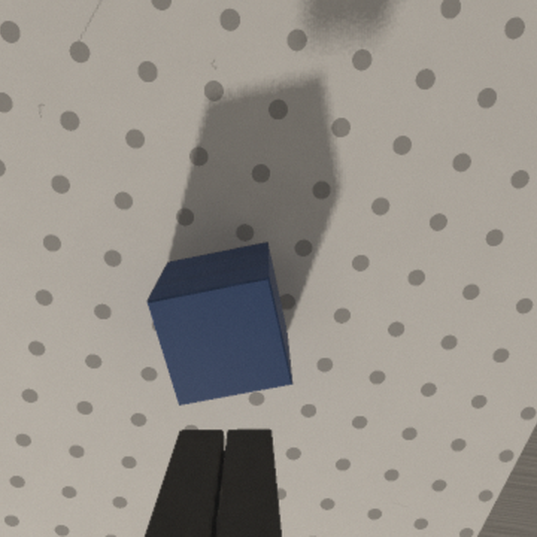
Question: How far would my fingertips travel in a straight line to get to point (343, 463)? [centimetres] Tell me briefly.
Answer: Right now, point (343, 463) is 9.2 cm from the gripper tips.

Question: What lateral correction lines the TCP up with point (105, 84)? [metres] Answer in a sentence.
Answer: In the left-right direction, point (105, 84) is displaced from the claw by 0.037 m left.

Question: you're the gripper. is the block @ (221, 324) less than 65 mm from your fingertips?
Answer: Yes.

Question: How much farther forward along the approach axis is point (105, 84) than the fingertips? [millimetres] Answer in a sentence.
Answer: In the pointing direction, the distance still to close between the jaws and point (105, 84) is 63 mm.

